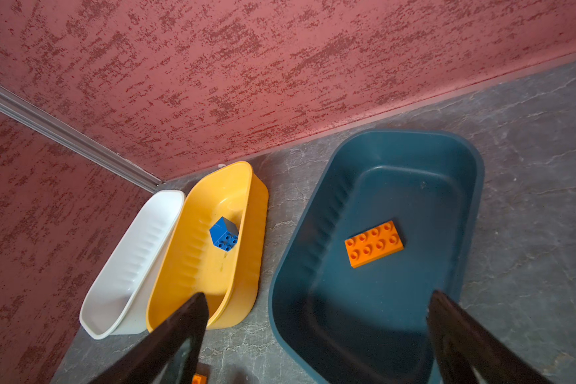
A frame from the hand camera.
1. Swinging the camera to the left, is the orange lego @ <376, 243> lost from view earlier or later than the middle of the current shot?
earlier
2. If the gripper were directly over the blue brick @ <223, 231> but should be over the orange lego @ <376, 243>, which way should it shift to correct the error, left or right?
right
